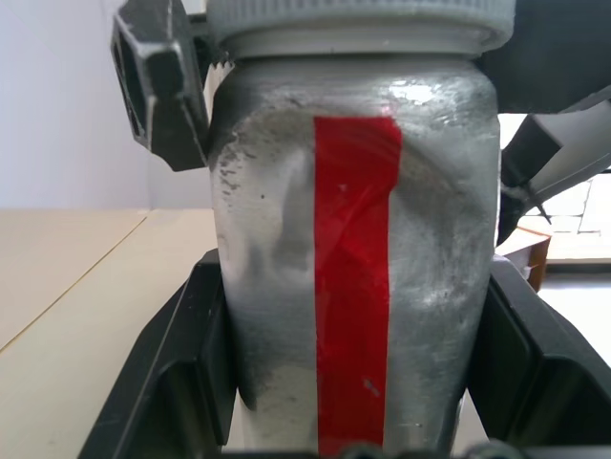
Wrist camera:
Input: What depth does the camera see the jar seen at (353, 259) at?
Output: 5.7 cm.
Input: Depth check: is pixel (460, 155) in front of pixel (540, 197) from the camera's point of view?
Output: Yes.
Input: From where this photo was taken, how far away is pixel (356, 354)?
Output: 6.1 cm.
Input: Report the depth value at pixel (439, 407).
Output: 6.8 cm.
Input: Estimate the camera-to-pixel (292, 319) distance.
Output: 6.1 cm.
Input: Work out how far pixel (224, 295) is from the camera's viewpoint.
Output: 6.9 cm.
